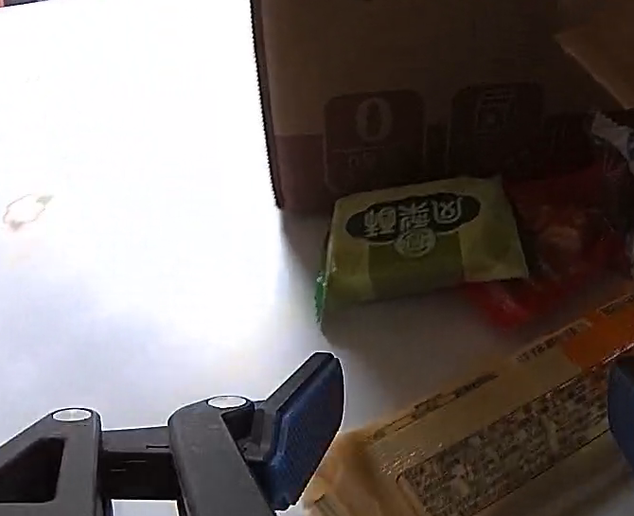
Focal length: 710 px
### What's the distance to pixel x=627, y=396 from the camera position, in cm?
11.6 cm

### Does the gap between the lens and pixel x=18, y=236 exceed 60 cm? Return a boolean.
false

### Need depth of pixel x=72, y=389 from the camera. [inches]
8.8 in

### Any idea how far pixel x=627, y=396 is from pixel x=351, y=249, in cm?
12.9 cm

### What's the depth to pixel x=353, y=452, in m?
0.178 m

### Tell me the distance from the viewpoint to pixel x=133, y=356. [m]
0.232 m

